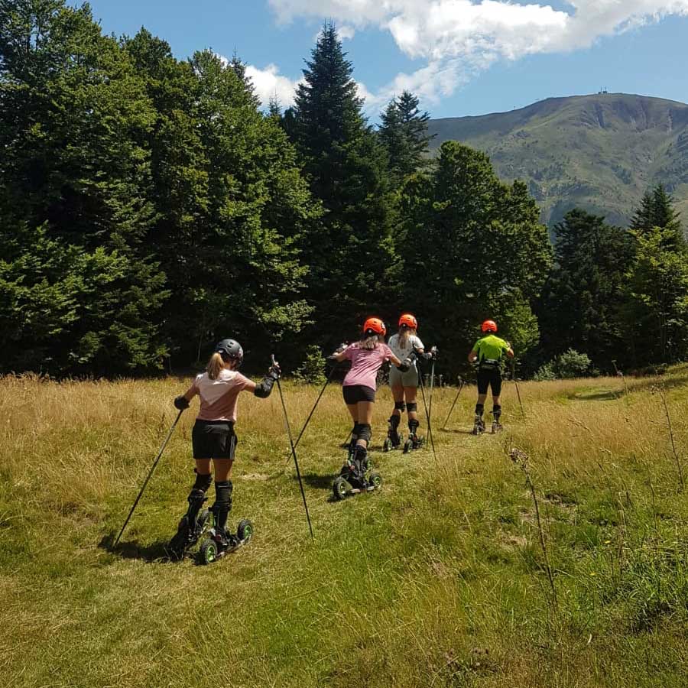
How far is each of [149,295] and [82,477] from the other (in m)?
16.9

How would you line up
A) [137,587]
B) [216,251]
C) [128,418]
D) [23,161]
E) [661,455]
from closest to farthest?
[137,587] < [661,455] < [128,418] < [23,161] < [216,251]

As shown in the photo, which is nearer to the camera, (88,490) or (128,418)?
(88,490)

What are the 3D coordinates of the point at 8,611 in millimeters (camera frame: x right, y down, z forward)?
(-3137, 2502, 4500)

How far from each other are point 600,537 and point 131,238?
22704 millimetres

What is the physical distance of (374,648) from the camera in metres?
3.45

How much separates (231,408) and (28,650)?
110 inches

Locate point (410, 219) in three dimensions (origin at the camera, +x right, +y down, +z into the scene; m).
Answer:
(4.39, -8.30, 32.00)

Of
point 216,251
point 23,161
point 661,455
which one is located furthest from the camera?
point 216,251

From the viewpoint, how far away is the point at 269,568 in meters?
5.25

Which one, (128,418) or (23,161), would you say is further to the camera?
(23,161)

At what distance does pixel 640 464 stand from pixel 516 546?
8.65 feet

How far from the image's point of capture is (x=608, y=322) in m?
45.7

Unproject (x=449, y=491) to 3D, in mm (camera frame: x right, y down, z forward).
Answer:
(1334, 1877, 6117)

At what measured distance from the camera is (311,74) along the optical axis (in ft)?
108

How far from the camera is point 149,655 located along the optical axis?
12.8 ft

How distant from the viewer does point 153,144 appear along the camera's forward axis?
79.0 ft

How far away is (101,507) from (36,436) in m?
2.44

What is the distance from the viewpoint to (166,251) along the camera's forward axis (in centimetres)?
2523

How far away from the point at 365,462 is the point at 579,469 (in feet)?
9.66

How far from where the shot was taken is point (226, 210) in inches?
982

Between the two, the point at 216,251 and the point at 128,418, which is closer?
the point at 128,418

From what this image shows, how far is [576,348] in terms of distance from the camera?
46.8 metres
